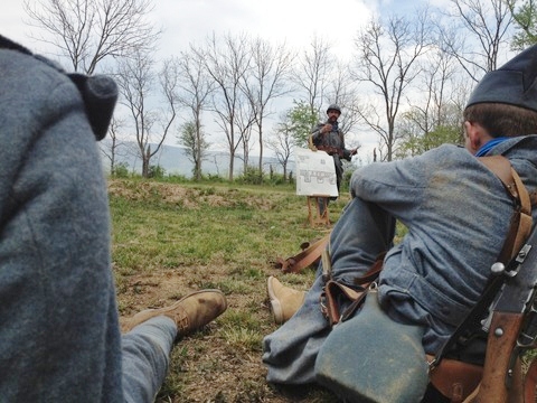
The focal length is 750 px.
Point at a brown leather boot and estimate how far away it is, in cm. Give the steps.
Location: (187, 311)
Edges: (125, 326), (226, 302)
Apparent size = √((226 − 125)² + (326 − 302)²) = 104 px
Actual size ≈ 28.0 cm
Depth = focal length × actual size ÷ apparent size = 750 × 28.0 ÷ 104 = 201.9 cm
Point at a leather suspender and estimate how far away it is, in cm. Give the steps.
Location: (507, 250)
Edges: (437, 364), (518, 176)
Apparent size = √((518 − 437)² + (364 − 176)²) = 205 px
Actual size ≈ 46.0 cm
Depth = focal length × actual size ÷ apparent size = 750 × 46.0 ÷ 205 = 168.3 cm
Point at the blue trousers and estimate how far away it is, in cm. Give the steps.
Location: (310, 319)
Edges: (274, 382), (375, 207)
Apparent size = √((375 − 274)² + (382 − 207)²) = 202 px
Actual size ≈ 51.3 cm
Depth = focal length × actual size ÷ apparent size = 750 × 51.3 ÷ 202 = 190.5 cm
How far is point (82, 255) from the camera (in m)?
1.382
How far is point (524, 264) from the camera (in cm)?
164.3
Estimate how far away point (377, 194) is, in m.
1.821
